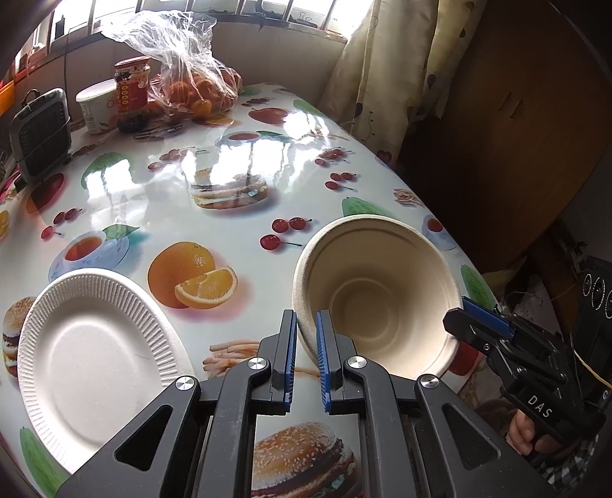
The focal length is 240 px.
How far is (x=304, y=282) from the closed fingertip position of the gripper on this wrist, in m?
0.02

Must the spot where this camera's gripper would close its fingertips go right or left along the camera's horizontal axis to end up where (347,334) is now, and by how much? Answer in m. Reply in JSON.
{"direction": "right", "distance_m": 0.034}

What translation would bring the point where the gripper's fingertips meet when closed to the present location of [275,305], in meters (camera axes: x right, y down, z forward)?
(-0.025, 0.007, 0.067)

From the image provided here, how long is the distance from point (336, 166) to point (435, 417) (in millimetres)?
360

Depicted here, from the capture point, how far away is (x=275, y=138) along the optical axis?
36.2cm

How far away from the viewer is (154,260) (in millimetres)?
185

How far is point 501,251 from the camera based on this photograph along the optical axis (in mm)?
702

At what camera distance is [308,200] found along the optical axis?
287mm

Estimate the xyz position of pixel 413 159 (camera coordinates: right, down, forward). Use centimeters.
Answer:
(49.5, -44.0, 92.2)

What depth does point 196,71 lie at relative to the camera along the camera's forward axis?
0.30 metres

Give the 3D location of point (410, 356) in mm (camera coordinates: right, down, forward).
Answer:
(83, 78, 159)

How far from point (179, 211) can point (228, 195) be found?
0.197ft

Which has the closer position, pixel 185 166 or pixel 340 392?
pixel 340 392

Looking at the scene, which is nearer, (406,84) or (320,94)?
(406,84)

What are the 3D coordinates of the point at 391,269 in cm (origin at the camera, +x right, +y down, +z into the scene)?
(7.4, 1.1, 18.9)

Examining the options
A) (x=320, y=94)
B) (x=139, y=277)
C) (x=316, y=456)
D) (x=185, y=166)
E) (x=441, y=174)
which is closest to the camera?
(x=316, y=456)

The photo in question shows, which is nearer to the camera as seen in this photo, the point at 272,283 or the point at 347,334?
the point at 347,334

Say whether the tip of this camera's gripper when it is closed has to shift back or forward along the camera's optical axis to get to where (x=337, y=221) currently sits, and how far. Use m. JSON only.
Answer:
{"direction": "forward", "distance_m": 0.034}

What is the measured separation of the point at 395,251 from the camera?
0.602 feet

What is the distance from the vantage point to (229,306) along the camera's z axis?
185mm

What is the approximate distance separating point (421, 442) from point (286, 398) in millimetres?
49

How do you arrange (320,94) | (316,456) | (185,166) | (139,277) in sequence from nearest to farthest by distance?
1. (316,456)
2. (139,277)
3. (185,166)
4. (320,94)

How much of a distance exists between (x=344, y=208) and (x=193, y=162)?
0.21m

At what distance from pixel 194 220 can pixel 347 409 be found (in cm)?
22.0

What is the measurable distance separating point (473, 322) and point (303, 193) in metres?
0.24

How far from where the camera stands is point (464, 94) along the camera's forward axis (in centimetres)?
62.0

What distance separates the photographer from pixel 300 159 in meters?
0.34
